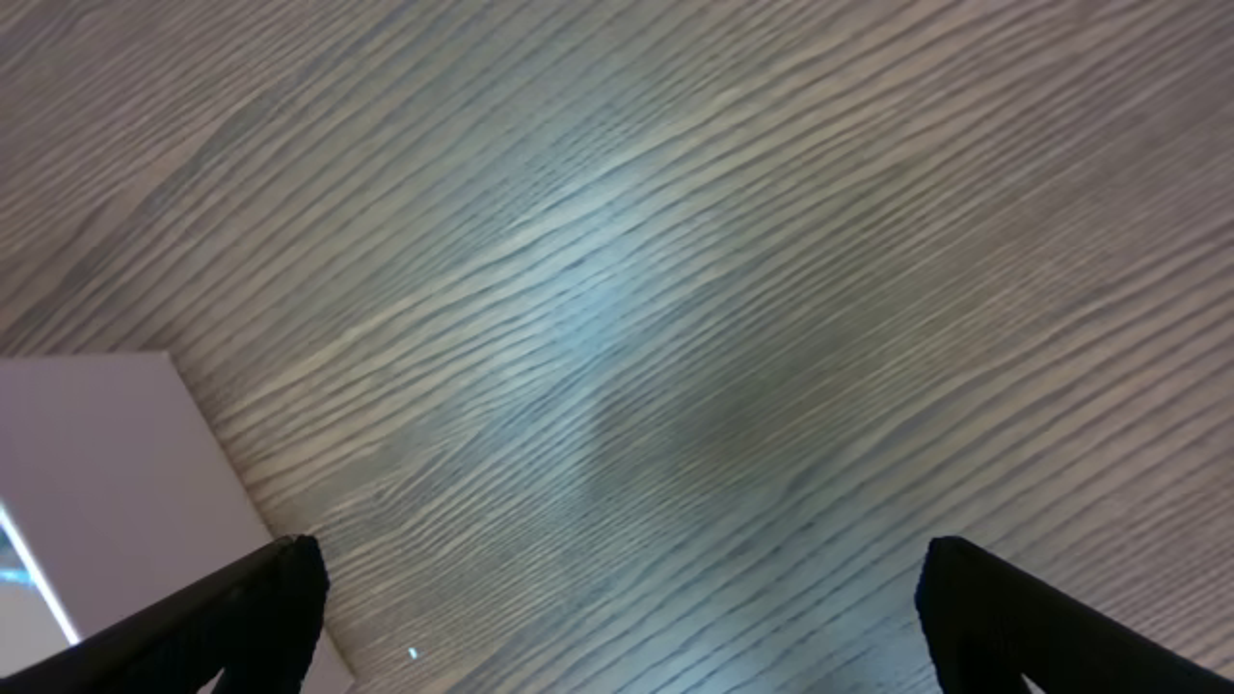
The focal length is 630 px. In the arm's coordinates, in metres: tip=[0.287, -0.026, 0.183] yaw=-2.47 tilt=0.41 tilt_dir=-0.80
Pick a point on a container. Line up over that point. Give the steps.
Container: at (97, 473)
Going straight down, the gripper lands at: (632, 410)
Offset right in the picture ≈ -0.202 m
Offset up in the picture ≈ -0.017 m
Picture right, in the arm's axes = (cos(yaw), sin(yaw)) = (cos(-2.47), sin(-2.47)) = (-0.783, -0.622)
Picture up, in the arm's axes = (-sin(yaw), cos(yaw)) = (0.622, -0.783)
Move = offset right × picture right + offset up × picture up = -0.202 × (-0.783, -0.622) + (-0.017) × (0.622, -0.783) = (0.148, 0.139) m
New position = tip + move = (0.287, -0.026) + (0.148, 0.139) = (0.435, 0.113) m
Length of the move = √(0.148² + 0.139²) = 0.203 m
Lined up already (within 0.02 m)? 0.203 ≥ 0.02, so no
